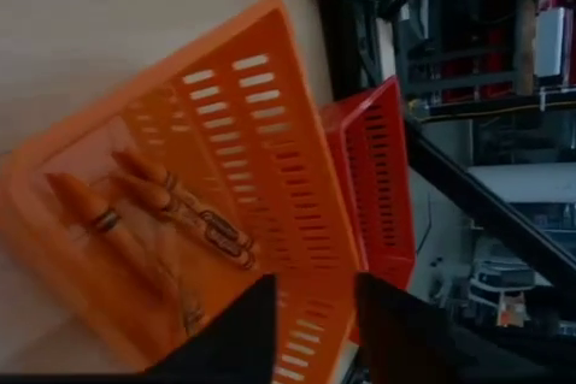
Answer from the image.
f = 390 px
Left or right: where is the orange tray @ (213, 112) relative to the jaws?
Left

0.1m forward along the gripper axis — would that still leave it short of the orange tray @ (213, 112)? Answer yes or no.
No

